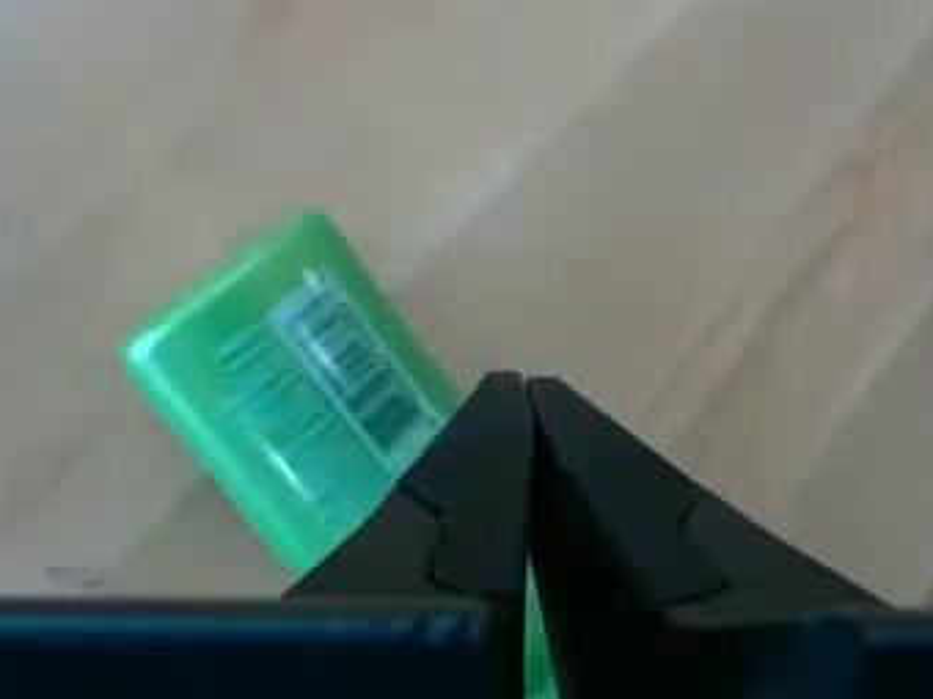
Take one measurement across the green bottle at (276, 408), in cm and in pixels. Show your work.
Physical span ~ 3.6 cm
Opposite edges: (204, 463), (397, 317)
Apparent span = sqrt((397 - 204)**2 + (463 - 317)**2) = 242 px
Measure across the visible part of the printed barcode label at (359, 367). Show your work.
Physical span ~ 1.1 cm
Opposite edges: (327, 392), (384, 349)
Apparent span = sqrt((384 - 327)**2 + (392 - 349)**2) = 71 px
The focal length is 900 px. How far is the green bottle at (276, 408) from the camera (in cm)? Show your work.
Depth = focal length * physical span / apparent span = 900 * 3.6 / 242 = 13.4 cm
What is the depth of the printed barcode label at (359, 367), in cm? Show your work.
Depth = focal length * physical span / apparent span = 900 * 1.1 / 71 = 13.9 cm
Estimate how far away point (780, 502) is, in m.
0.19
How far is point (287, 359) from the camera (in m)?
0.13
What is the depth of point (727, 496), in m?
0.18
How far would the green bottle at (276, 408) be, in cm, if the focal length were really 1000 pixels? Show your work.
Depth = focal length * physical span / apparent span = 1000 * 3.6 / 242 = 14.9 cm
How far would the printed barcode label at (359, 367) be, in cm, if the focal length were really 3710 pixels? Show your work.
Depth = focal length * physical span / apparent span = 3710 * 1.1 / 71 = 57.5 cm
